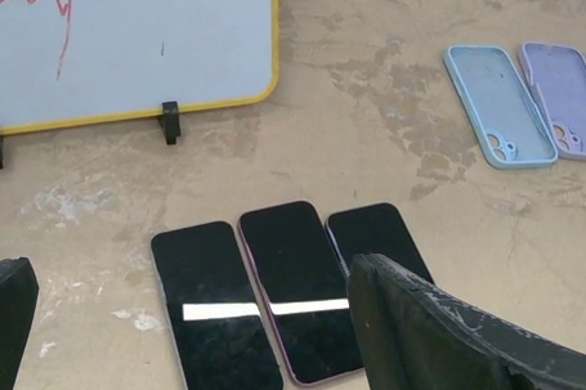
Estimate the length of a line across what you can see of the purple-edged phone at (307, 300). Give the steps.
Real size ≈ 14.2 cm
Edge pixels: (275, 207), (334, 376)
Size in pixels = √((334 - 275)² + (376 - 207)²) = 179 px
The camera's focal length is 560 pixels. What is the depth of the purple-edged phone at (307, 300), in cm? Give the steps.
Distance from the camera = focal length · real size / size in pixels = 560 · 14.2 / 179 = 44.4 cm
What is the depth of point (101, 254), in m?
0.439
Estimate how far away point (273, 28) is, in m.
0.480
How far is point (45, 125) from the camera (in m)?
0.465
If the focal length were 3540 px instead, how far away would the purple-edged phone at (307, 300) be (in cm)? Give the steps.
Distance from the camera = focal length · real size / size in pixels = 3540 · 14.2 / 179 = 280.8 cm
